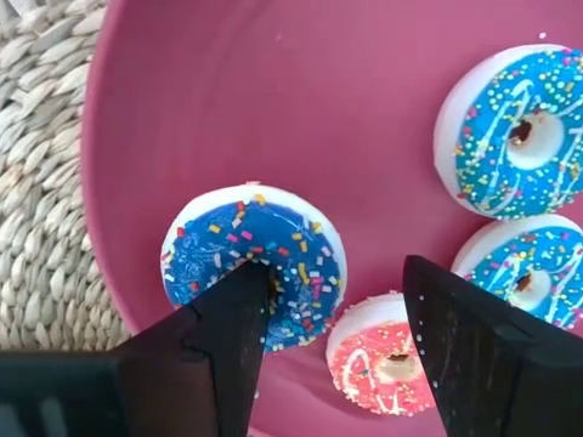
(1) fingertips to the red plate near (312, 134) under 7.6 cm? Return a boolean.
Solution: True
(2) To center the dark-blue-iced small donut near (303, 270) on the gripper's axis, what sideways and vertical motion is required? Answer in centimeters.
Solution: Left by 0.9 cm and up by 1.0 cm
